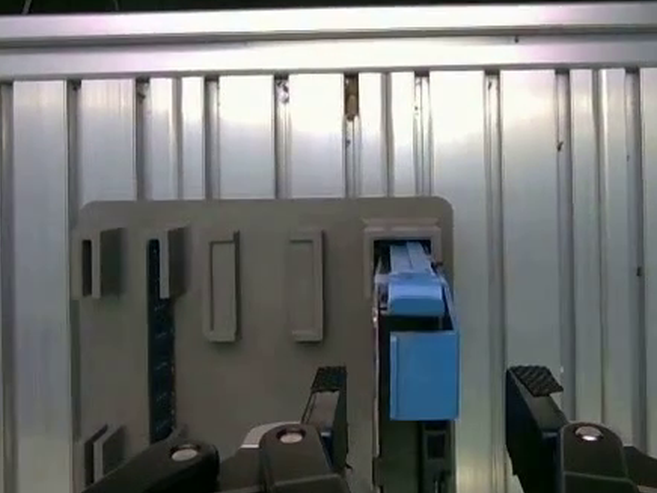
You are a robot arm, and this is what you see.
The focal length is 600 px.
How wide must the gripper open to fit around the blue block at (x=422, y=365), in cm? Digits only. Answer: 2.0
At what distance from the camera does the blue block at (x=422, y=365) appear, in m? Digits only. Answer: 0.178
